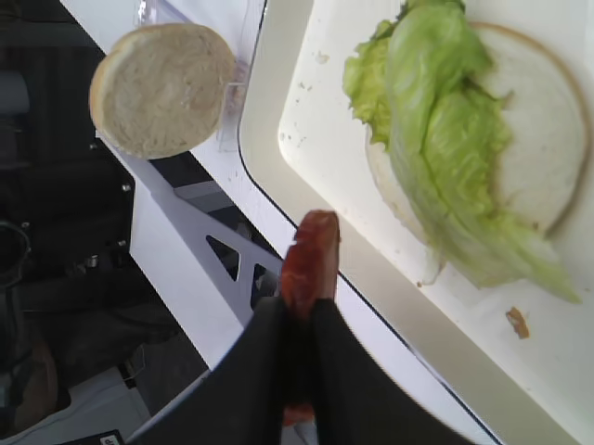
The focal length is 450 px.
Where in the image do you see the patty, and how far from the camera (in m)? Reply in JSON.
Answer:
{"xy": [312, 255], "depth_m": 0.114}

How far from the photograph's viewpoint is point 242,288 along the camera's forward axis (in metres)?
0.480

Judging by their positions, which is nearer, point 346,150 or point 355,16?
point 355,16

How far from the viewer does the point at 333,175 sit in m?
0.259

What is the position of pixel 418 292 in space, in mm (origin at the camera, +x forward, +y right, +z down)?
(230, 60, 43)

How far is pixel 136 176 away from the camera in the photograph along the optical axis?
0.412 meters

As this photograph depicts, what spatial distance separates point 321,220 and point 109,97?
0.179m

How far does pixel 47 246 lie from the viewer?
40.1 cm

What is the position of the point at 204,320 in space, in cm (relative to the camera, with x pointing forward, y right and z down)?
(49.6, -10.4, 12.2)

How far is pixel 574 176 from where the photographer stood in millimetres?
154

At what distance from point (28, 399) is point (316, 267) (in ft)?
4.047

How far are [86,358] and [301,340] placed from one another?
127.9 cm

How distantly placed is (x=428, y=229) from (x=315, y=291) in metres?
0.098

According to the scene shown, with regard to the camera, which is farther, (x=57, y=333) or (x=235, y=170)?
(x=57, y=333)

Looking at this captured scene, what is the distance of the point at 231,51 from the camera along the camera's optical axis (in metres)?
0.303

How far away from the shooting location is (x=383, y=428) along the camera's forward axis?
0.212 ft

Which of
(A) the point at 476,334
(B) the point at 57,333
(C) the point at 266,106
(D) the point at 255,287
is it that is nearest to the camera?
(A) the point at 476,334

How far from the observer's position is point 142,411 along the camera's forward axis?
9.129 feet
